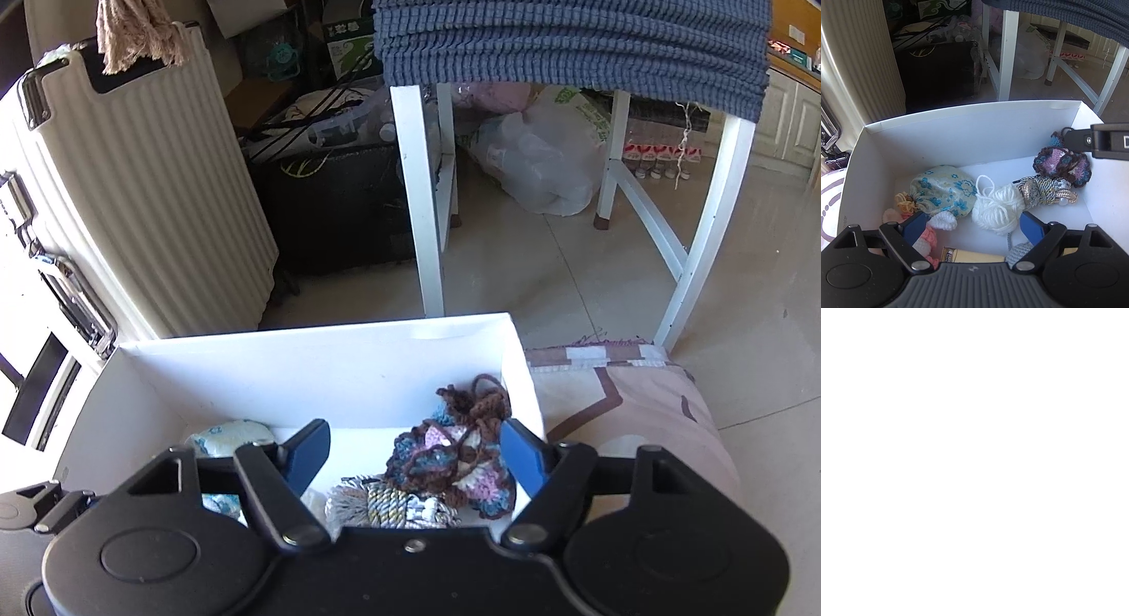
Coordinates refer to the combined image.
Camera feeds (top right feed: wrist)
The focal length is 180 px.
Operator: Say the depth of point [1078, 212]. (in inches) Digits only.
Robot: 9.0
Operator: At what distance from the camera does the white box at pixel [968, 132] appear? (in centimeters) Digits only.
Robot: 23.0
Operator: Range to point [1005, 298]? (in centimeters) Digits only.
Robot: 4.0
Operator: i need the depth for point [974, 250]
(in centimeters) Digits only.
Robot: 19.8
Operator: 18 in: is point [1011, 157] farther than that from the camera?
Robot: no
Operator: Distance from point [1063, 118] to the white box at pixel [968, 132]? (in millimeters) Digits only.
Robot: 142
